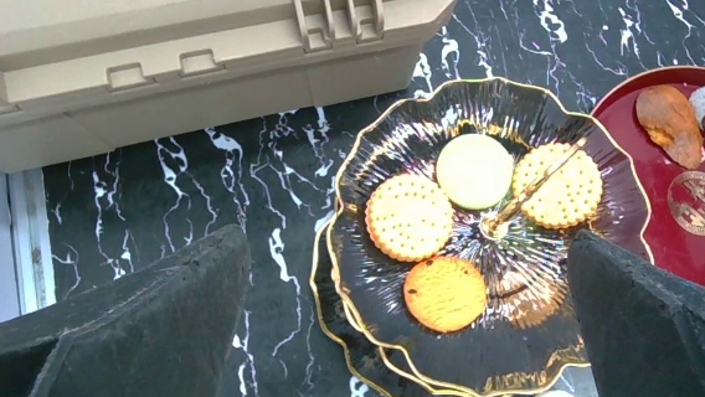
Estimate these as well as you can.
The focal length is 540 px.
**Question:** how much distance between gripper fingers and the ribbed tan plastic case at (63, 71)
In centimetres, please.
**Answer:** 32.4 cm

